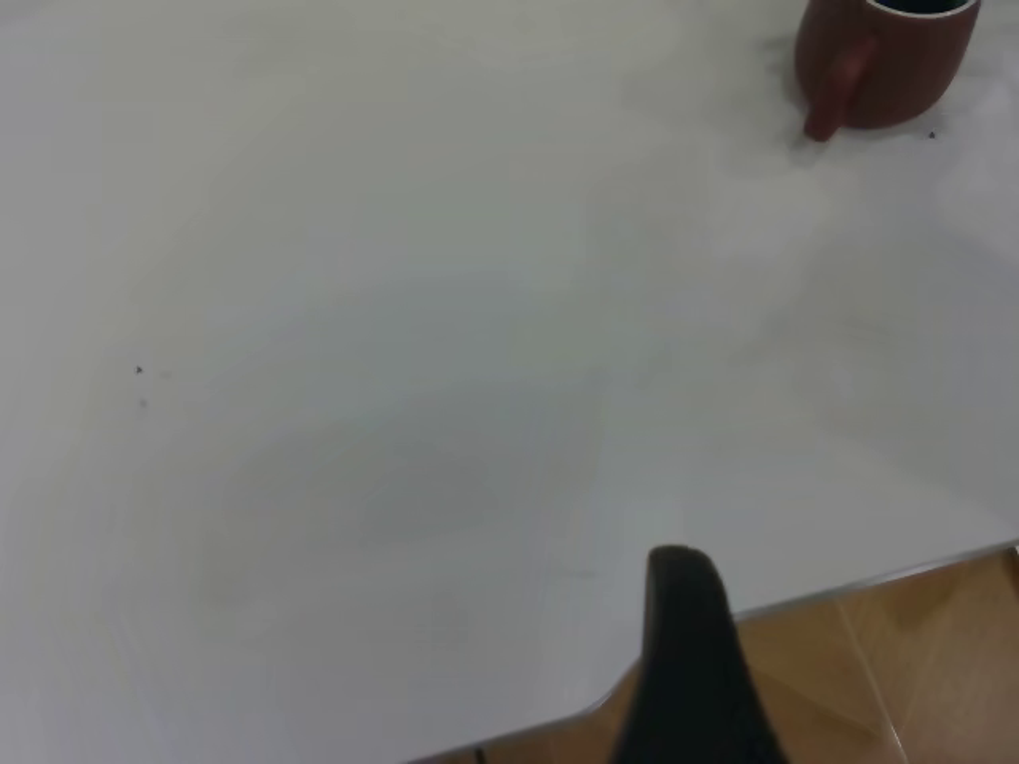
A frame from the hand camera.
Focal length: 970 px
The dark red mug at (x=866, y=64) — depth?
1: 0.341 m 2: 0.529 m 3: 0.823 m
2
